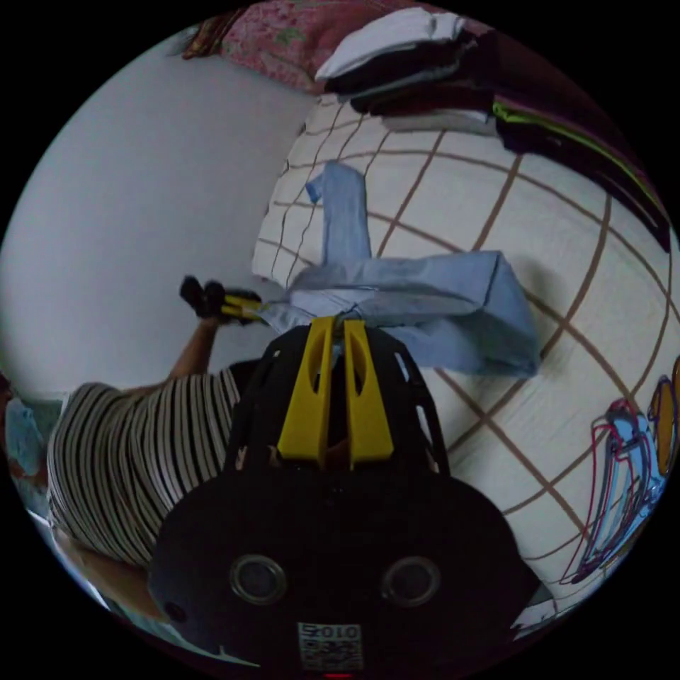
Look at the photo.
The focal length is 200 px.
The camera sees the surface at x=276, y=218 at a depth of 919 millimeters.
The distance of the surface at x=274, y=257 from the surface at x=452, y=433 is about 1086 millimeters.
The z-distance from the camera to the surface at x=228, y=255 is 1051 millimeters.
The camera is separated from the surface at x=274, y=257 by 975 millimeters.
